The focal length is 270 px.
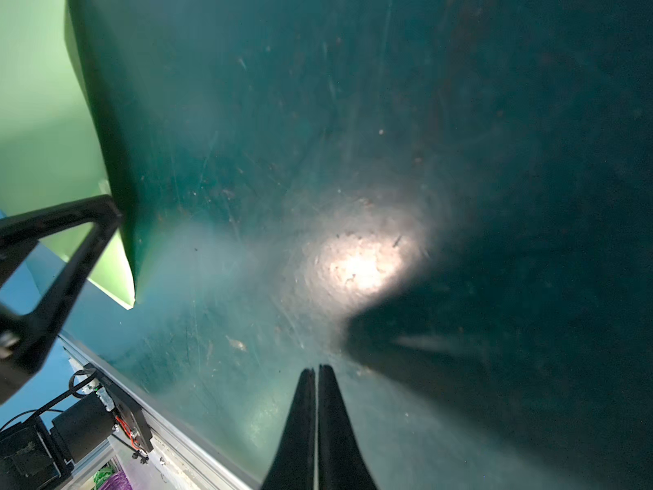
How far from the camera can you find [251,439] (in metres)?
0.181

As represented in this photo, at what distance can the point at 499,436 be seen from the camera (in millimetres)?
84

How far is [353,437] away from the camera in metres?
0.068

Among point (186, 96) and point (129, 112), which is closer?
point (186, 96)

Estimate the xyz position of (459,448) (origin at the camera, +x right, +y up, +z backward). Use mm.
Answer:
(41, -60, -93)

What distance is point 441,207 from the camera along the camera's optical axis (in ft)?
0.223

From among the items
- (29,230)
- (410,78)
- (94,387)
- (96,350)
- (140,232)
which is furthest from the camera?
(94,387)

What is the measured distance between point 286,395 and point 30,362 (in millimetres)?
114

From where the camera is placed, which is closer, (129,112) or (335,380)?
(335,380)

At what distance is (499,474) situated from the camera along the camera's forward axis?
0.290 feet

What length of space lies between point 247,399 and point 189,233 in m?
0.098

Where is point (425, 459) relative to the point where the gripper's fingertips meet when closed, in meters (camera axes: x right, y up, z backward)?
(0.042, -0.025, -0.006)

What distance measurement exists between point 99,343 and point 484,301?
1.486ft

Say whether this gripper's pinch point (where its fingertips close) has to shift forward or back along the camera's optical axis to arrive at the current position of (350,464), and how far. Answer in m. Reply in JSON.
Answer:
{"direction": "back", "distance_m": 0.035}

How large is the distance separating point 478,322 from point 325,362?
0.199 feet

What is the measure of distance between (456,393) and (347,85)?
8.7 cm

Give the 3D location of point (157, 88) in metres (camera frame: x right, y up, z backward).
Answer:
(-0.072, 0.062, -0.108)

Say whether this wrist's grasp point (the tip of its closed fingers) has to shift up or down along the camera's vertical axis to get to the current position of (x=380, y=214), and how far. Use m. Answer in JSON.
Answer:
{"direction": "up", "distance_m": 0.053}

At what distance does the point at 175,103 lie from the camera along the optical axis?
105mm

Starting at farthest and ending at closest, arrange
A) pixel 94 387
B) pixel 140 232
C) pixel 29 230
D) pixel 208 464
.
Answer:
pixel 94 387 > pixel 208 464 > pixel 140 232 > pixel 29 230

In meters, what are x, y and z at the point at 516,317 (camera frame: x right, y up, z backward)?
(0.045, -0.016, -0.069)

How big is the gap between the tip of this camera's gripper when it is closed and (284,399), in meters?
0.054

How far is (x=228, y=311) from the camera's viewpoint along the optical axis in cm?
14.0

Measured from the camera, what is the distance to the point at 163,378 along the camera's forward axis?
0.799 feet

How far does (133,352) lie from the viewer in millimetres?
273

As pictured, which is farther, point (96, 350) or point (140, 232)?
point (96, 350)
